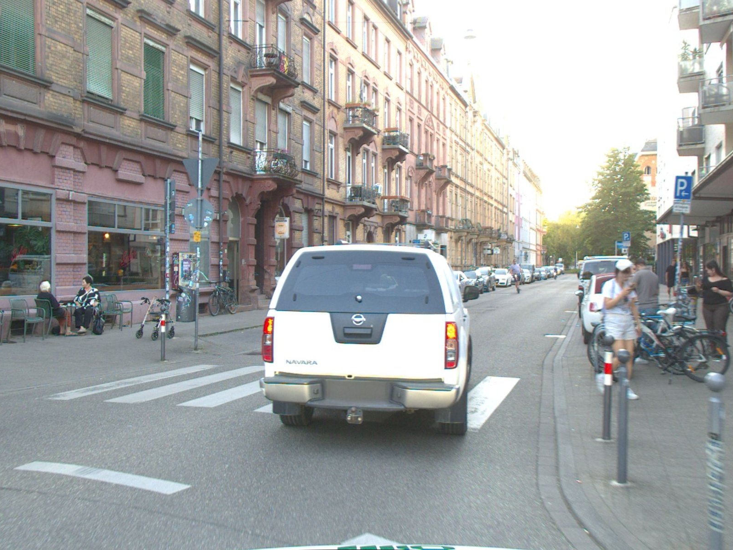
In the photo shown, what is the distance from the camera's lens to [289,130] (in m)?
29.2

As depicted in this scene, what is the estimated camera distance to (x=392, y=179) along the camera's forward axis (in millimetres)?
43739

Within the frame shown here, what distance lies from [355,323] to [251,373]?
5334 millimetres

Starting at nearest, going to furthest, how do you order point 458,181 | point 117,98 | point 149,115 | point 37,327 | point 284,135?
point 37,327 → point 117,98 → point 149,115 → point 284,135 → point 458,181

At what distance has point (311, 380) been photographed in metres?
6.21

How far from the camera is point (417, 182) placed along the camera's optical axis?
4947 centimetres

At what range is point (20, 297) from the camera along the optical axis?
15.5m

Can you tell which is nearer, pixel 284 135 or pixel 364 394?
pixel 364 394

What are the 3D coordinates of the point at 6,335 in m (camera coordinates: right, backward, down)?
(-7.23, -14.77, 1.15)

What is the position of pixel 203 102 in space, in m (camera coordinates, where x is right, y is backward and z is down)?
(-5.16, -23.36, -5.21)

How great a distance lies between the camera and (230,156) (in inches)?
958

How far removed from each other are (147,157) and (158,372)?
33.0 feet

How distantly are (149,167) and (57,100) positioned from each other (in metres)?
3.84

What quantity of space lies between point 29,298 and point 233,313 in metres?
8.24

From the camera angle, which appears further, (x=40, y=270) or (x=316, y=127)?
(x=316, y=127)

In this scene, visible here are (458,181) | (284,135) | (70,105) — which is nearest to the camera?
(70,105)

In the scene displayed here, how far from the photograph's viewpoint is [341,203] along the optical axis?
115 ft

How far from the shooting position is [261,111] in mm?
26859

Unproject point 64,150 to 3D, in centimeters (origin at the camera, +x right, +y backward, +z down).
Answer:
(-690, -1679, -272)

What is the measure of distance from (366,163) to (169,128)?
1938 centimetres

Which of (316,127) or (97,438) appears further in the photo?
(316,127)

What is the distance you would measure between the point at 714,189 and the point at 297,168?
15594mm

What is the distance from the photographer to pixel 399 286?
7644 millimetres
